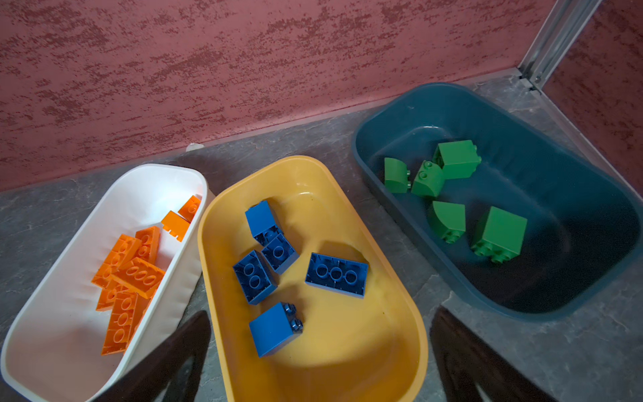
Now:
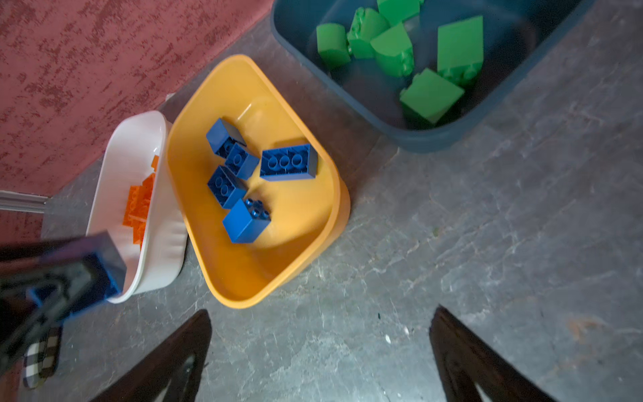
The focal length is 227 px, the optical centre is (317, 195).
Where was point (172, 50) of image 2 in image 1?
[221, 112]
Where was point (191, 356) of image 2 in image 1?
on the gripper
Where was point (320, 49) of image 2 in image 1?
[389, 178]
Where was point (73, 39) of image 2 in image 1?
[129, 73]
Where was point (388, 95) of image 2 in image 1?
[441, 238]
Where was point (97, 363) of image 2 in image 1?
out of view
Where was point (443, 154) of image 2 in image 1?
[494, 314]
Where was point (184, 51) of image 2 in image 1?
[231, 116]
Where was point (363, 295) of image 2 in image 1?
out of view
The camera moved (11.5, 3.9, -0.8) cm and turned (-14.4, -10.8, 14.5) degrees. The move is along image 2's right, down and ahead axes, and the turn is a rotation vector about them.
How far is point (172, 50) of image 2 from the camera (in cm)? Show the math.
Same point in image 1: (221, 112)
Lens distortion: small, but non-square pixels can throw off triangulation
Depth ≈ 39.6 cm
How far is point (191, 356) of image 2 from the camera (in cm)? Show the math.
Same point in image 1: it moves with the camera, so can't triangulate
Depth ≈ 8.3 cm
